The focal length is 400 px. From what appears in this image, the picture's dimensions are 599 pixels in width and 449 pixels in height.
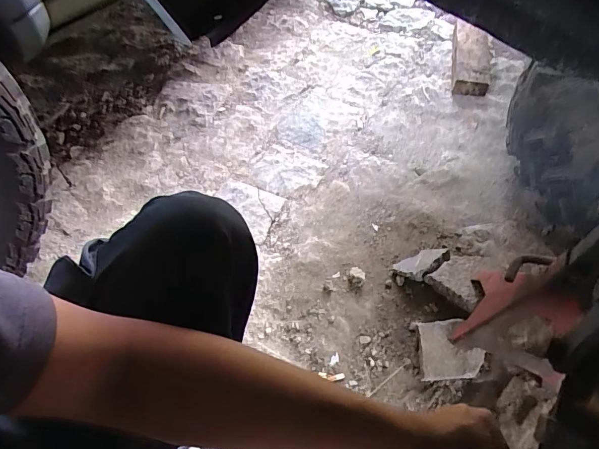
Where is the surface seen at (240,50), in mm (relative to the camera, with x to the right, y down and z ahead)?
(-191, -566, 1306)

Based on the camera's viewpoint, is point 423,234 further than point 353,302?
Yes

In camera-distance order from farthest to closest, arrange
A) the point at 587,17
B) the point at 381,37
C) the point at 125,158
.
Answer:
1. the point at 381,37
2. the point at 125,158
3. the point at 587,17

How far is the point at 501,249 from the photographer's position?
31.98 inches

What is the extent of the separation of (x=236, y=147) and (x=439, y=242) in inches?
22.40

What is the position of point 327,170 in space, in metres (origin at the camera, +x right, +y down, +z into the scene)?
(0.069, -0.135, 1.000)

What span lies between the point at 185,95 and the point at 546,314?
1049 mm

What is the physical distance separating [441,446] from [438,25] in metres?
1.38

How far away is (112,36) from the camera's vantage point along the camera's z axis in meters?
1.43

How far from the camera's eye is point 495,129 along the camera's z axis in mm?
1063

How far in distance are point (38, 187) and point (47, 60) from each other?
30.36 inches

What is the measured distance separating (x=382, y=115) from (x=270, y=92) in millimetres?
340

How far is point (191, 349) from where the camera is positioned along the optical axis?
0.32m

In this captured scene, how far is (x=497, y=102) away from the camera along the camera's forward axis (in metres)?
1.10

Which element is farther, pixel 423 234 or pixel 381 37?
pixel 381 37

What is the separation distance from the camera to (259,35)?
4.628ft

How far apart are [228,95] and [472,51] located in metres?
0.73

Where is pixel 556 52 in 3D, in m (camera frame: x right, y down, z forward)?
(0.329, -0.220, 0.508)

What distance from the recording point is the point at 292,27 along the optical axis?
1.35 metres

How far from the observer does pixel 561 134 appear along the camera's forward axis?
735mm

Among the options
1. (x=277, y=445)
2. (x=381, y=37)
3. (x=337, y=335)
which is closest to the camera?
(x=277, y=445)

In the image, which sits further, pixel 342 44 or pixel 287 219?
pixel 342 44

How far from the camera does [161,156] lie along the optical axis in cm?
104.9
